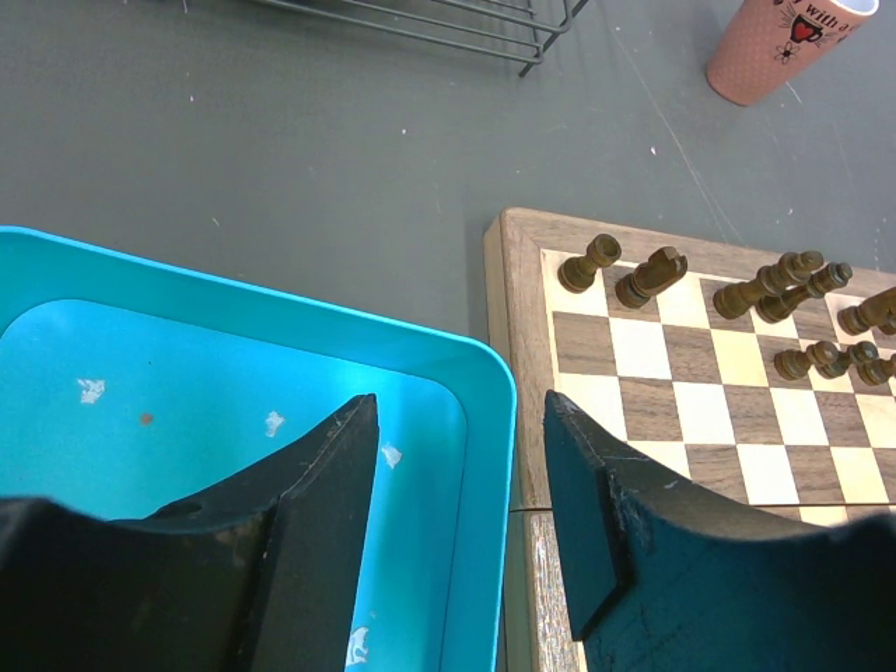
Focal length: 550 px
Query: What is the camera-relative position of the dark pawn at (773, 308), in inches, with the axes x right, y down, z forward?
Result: (6.7, -0.6, 11.5)
